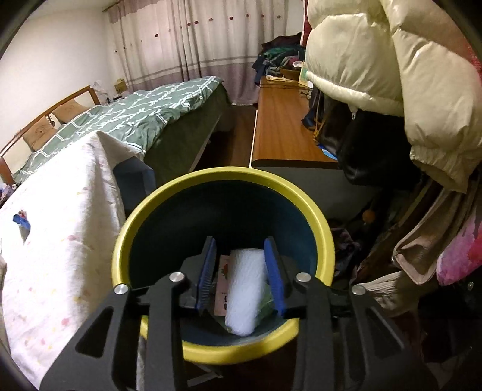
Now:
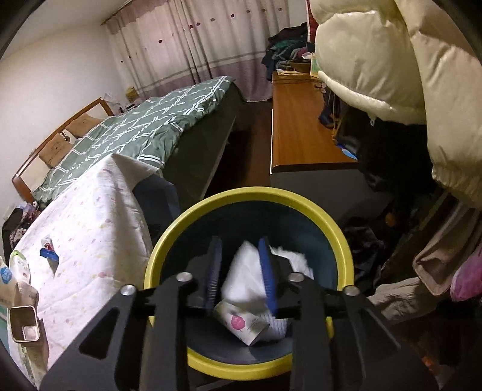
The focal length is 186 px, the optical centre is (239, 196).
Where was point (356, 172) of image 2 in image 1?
[335, 171]
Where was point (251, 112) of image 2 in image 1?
[235, 115]
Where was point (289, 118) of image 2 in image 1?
[272, 119]
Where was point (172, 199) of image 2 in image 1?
[149, 185]
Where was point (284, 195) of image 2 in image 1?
[266, 177]
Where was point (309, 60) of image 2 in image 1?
[299, 68]
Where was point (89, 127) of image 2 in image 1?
[74, 114]
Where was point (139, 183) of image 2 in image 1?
[119, 163]
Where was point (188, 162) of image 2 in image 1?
[169, 155]
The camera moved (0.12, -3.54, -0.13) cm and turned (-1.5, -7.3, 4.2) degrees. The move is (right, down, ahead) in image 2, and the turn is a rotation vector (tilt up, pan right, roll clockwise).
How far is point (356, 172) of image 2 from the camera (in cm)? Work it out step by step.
Same point in image 1: (335, 171)
Lens distortion: too large to triangulate
Depth ≈ 42.8 cm
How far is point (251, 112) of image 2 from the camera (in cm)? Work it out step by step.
Same point in image 1: (235, 115)
Lens distortion: too large to triangulate
Depth ≈ 232.5 cm
